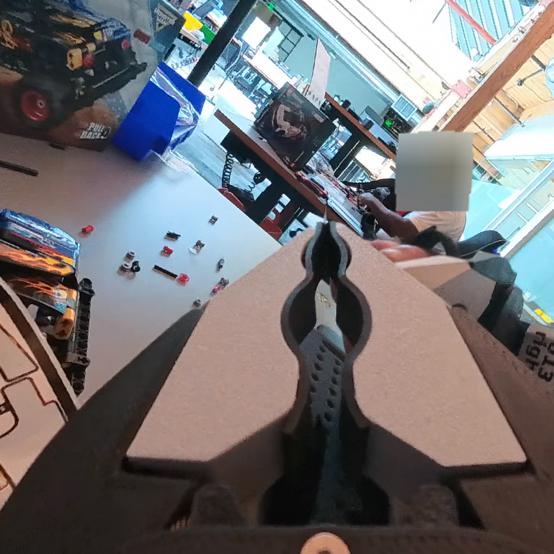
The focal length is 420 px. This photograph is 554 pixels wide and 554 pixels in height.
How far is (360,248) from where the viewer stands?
0.12 metres

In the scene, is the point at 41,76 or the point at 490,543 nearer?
the point at 490,543

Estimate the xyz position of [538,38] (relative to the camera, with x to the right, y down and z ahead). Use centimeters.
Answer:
(232.0, -212.0, 341.4)

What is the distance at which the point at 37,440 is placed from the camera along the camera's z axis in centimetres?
17.4

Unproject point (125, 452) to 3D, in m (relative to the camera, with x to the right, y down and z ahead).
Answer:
(-0.023, 0.027, 0.069)

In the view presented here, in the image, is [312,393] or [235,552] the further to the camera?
[312,393]

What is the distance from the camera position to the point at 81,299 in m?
0.30

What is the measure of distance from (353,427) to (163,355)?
39 mm

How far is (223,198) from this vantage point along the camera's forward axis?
721 mm

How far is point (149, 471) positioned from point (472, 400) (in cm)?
5.4

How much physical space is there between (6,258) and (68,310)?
0.123 feet

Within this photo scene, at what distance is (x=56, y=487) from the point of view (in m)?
0.07

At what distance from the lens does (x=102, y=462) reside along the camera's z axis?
0.224ft

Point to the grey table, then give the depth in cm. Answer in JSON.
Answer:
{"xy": [131, 194], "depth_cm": 51.4}

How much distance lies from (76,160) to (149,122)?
12.3cm

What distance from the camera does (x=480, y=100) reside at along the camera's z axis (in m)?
3.65

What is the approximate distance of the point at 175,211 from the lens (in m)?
0.56
